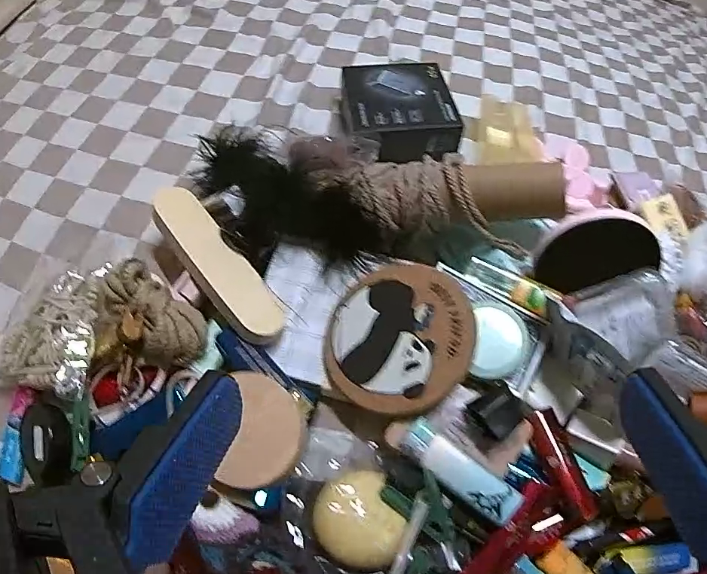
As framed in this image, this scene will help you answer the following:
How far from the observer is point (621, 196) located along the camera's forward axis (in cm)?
39.2

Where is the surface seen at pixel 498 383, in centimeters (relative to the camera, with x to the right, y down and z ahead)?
(8.6, 5.9, 26.7)

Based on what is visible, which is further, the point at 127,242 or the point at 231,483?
the point at 127,242

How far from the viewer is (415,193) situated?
1.033 ft

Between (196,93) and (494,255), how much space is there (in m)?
0.341

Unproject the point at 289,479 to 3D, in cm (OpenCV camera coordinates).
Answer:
(-4.0, 11.2, 25.2)

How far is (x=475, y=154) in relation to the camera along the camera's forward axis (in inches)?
16.65

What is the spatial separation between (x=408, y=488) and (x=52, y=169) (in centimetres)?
40.0

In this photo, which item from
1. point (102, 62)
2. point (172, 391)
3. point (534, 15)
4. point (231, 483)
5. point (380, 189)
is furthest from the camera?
point (534, 15)

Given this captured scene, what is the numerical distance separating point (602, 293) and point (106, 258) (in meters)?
0.366

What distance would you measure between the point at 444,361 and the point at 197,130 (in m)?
0.316

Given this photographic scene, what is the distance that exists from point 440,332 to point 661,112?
0.507 meters

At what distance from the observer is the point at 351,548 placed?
0.749 feet

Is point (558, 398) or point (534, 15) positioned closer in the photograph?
point (558, 398)

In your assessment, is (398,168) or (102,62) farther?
(102,62)

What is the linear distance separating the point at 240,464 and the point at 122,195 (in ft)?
0.829

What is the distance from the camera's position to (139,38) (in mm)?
463

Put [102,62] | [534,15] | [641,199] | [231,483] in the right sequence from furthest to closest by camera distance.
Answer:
1. [534,15]
2. [102,62]
3. [641,199]
4. [231,483]

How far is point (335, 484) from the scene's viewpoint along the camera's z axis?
0.815ft

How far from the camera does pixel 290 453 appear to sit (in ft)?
0.784

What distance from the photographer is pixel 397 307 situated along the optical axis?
28.6 cm

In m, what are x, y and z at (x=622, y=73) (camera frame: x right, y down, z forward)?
(0.384, -0.309, 0.538)

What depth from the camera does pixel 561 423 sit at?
27.4cm
